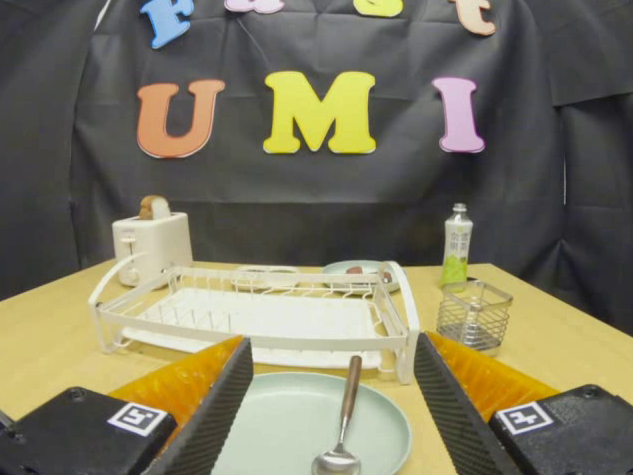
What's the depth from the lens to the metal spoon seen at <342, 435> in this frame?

0.233 meters

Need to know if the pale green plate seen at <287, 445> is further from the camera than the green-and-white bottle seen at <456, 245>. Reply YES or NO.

NO

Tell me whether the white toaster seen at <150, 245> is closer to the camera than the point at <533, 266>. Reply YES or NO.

YES

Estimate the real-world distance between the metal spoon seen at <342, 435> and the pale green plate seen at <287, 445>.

0.049 meters

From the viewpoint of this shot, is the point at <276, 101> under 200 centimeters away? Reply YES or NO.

YES

